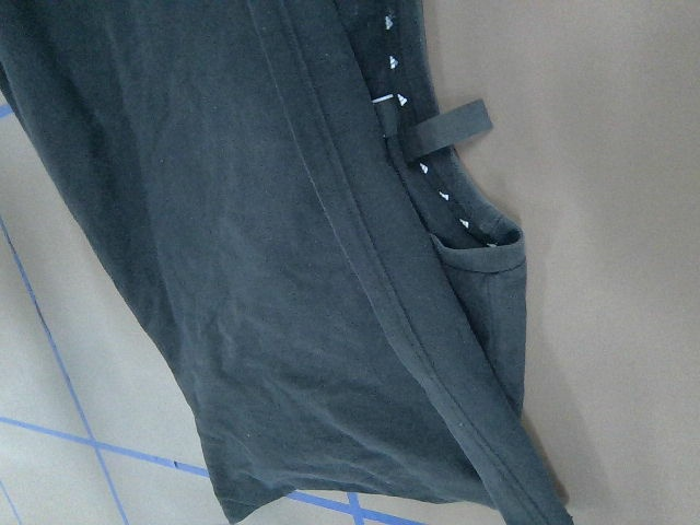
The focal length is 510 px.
The surface at 165,360 or the surface at 456,213, farther from camera?
(A) the surface at 456,213
(B) the surface at 165,360
B
Which one's further back, the surface at 94,363 or the surface at 237,60?
(A) the surface at 237,60
(B) the surface at 94,363
B
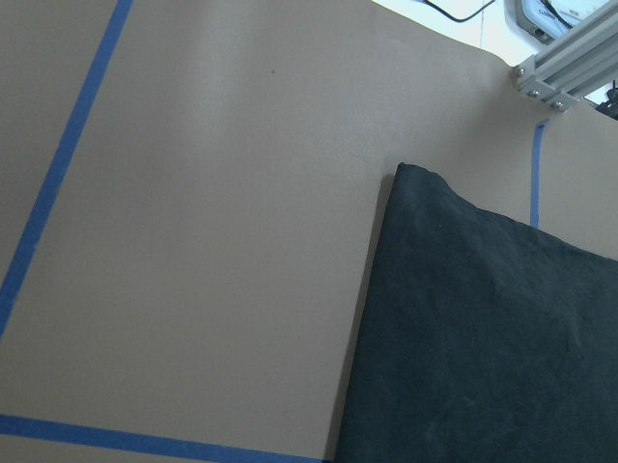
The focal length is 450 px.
The surface at 53,348 or the surface at 483,384, farther from camera?
(A) the surface at 53,348
(B) the surface at 483,384
B
Which one's further back, the surface at 446,299 or the surface at 468,103?
(A) the surface at 468,103
(B) the surface at 446,299
A
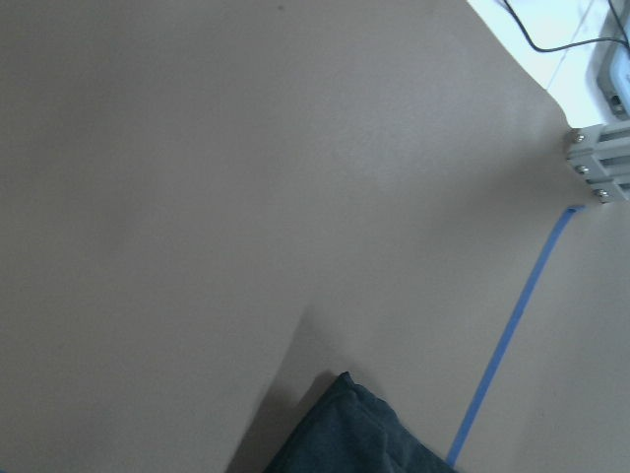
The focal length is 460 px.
The surface at 83,246 or the surface at 331,220, farther from camera?
(A) the surface at 83,246
(B) the surface at 331,220
B
Which one's further back, the surface at 52,356 or the surface at 273,405?
(A) the surface at 273,405
(B) the surface at 52,356
A
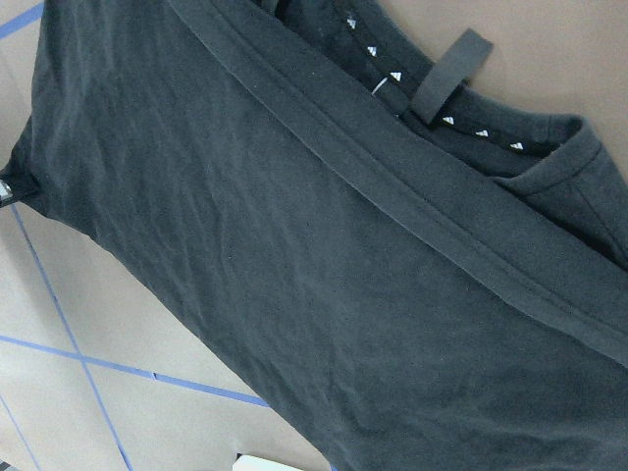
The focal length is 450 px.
The surface at 34,62 or the surface at 436,372, farther from camera?
(A) the surface at 436,372
(B) the surface at 34,62
B
Which one's further back, the surface at 323,429 or the surface at 600,166?
(A) the surface at 323,429
(B) the surface at 600,166
A
